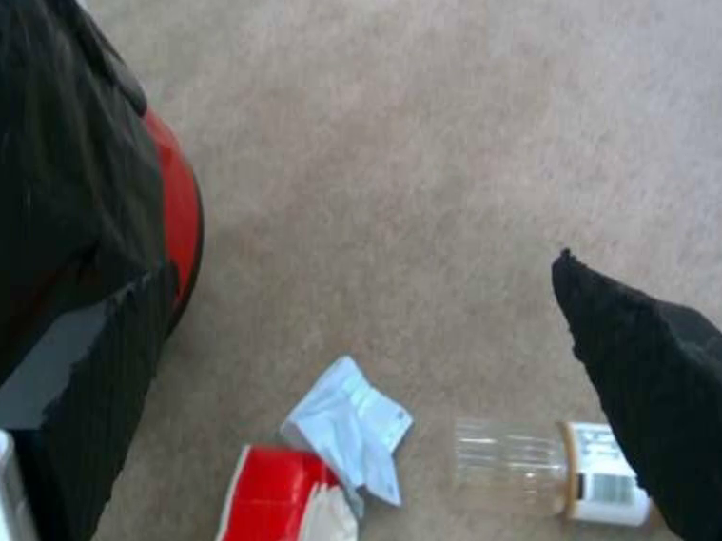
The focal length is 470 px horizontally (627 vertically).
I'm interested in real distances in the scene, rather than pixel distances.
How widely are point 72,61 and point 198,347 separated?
0.901ft

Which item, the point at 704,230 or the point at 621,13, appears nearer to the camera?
the point at 704,230

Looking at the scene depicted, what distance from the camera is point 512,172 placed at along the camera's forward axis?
1.845 feet

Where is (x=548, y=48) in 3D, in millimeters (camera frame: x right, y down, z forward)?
(279, -251, 716)

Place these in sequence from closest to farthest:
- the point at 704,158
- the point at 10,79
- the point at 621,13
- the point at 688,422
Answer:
the point at 688,422, the point at 10,79, the point at 704,158, the point at 621,13

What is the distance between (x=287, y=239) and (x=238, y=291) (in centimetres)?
7.6

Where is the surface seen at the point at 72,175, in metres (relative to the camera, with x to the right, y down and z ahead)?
(-0.138, -0.034, 0.212)

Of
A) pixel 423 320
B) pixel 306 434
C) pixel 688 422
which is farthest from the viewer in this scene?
pixel 423 320

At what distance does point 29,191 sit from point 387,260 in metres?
0.353

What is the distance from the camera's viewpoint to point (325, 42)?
79.0cm

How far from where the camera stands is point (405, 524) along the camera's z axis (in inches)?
13.93

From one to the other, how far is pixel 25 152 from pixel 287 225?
35.7 cm

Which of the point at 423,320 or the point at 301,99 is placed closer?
the point at 423,320

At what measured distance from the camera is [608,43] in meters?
0.710

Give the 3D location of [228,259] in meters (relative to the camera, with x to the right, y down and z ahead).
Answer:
(-0.152, -0.010, 0.519)

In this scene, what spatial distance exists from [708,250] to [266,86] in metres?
0.588

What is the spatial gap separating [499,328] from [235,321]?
0.261 meters

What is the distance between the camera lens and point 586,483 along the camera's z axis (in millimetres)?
313

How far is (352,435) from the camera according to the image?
0.350 metres

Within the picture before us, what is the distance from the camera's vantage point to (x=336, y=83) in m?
0.712

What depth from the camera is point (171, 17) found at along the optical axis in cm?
91.2

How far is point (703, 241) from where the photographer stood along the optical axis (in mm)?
484

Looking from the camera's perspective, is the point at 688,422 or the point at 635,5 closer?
the point at 688,422
